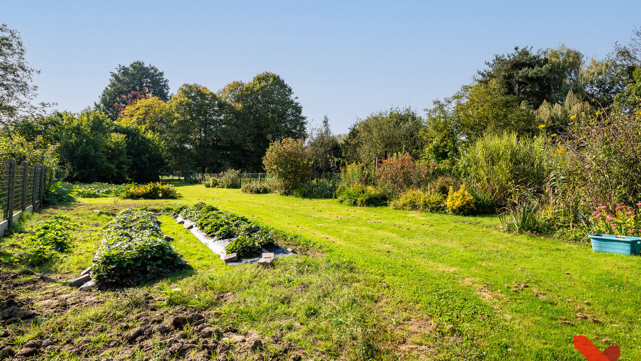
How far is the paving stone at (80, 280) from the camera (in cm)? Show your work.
Edges: (70, 285), (90, 276)
True size ≈ 27.3 cm
Size in the image = √((90 − 70)² + (285 − 276)²) = 22 px
Focal length ≈ 300 px
Distance from the camera = focal length × true size ÷ size in the image = 300 × 27.3 ÷ 22 = 372.3 cm
